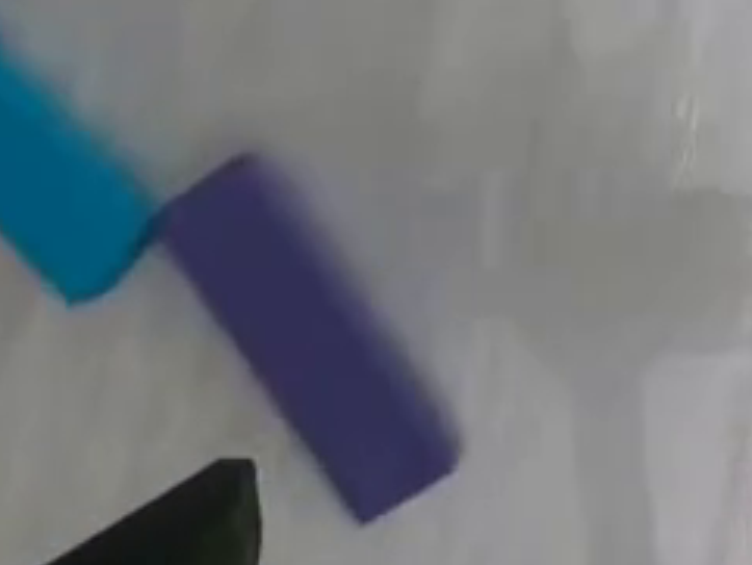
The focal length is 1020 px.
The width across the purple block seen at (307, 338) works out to 1 in.
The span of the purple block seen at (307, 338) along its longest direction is 3 in.
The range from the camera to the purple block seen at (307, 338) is 8 in.
